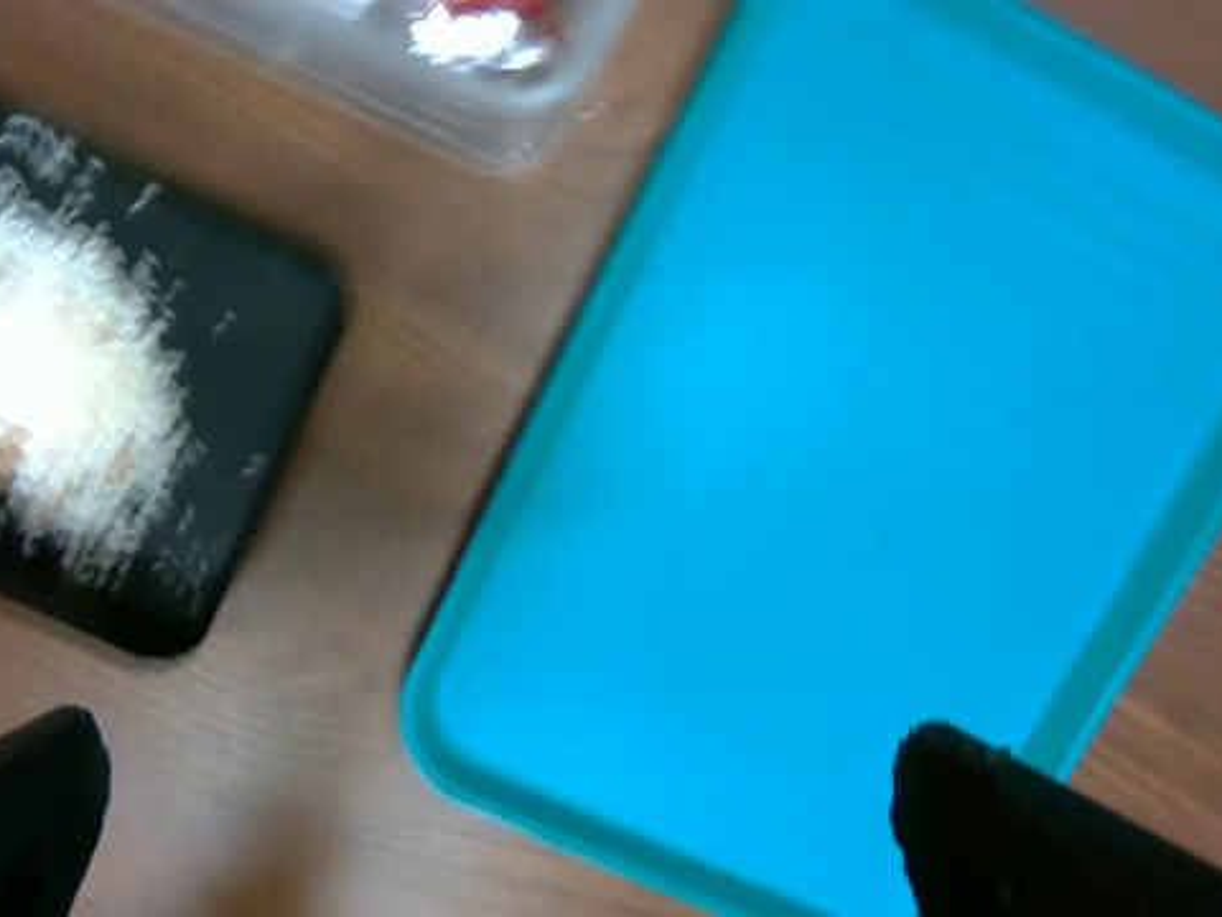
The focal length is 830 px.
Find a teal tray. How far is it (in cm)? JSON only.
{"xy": [935, 378], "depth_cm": 37.3}
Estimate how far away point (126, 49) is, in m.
0.34
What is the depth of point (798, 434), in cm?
37.4
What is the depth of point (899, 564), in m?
0.39
